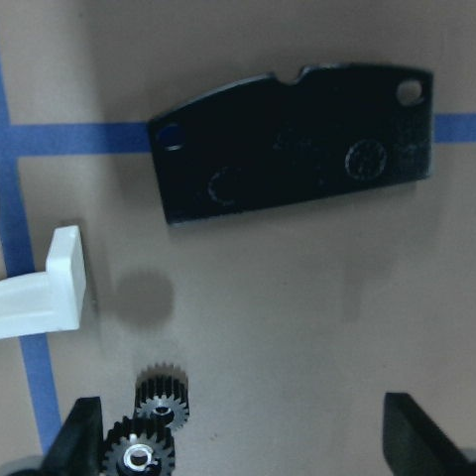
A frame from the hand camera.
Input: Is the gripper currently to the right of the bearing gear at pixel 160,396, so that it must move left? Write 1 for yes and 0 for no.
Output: 1
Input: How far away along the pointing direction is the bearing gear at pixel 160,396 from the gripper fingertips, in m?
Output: 0.016
